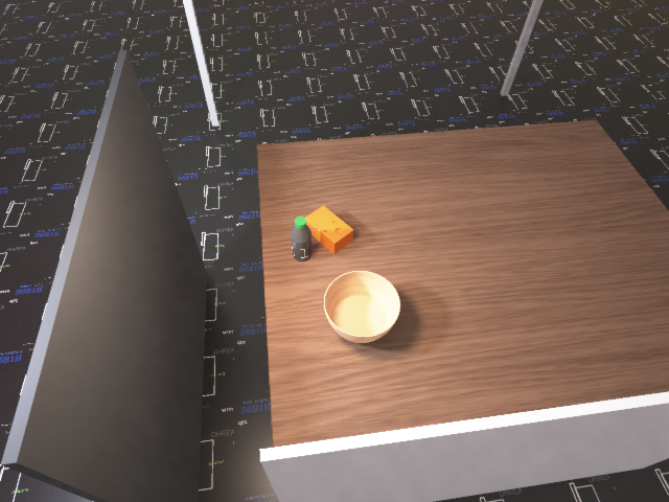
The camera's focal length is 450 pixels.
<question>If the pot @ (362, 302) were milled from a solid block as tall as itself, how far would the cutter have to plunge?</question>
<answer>8 centimetres</answer>
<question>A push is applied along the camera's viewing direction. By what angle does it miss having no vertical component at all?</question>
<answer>53°</answer>
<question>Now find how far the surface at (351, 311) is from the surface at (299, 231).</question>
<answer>24 centimetres</answer>
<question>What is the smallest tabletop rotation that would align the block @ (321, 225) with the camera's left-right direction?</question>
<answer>47°</answer>
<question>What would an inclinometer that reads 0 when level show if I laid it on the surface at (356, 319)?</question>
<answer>0°</answer>
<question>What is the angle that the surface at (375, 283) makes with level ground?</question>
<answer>76°</answer>
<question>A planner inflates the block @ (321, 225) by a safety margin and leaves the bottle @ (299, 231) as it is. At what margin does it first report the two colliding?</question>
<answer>4 centimetres</answer>
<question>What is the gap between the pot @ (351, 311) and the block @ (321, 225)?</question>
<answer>13 centimetres</answer>
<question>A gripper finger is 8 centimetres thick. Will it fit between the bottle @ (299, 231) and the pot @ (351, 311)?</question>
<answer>yes</answer>
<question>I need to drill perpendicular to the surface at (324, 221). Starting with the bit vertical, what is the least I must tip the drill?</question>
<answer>0°</answer>
